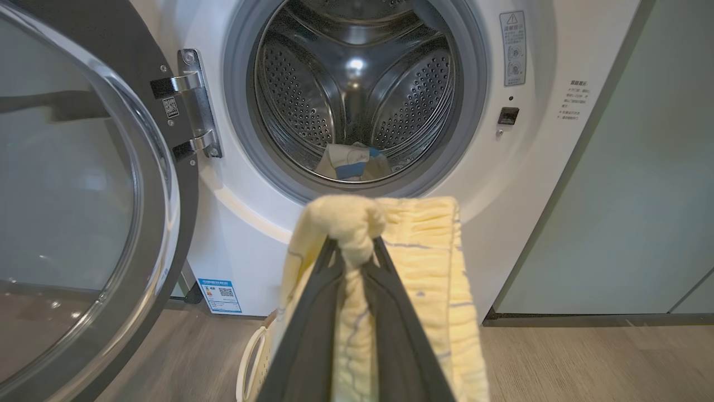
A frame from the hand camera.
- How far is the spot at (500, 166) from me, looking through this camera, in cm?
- Roughly 38.8 cm.
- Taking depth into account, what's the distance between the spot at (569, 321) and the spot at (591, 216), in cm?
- Roughly 36.5 cm.
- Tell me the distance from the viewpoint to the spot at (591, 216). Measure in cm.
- Around 41.5 cm.
